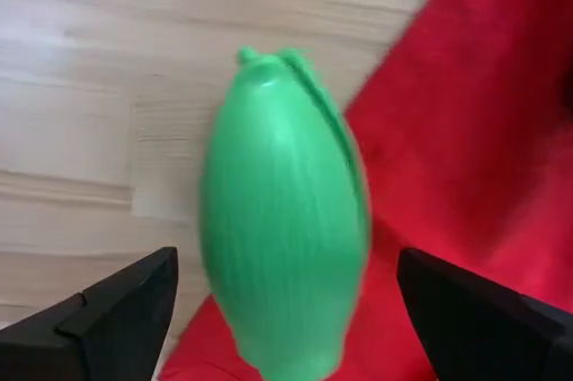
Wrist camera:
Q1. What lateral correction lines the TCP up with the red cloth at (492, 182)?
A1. right by 7.0 centimeters

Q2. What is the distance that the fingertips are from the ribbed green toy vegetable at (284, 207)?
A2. 3.3 centimeters

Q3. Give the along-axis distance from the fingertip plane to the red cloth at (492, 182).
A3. 2.5 centimeters

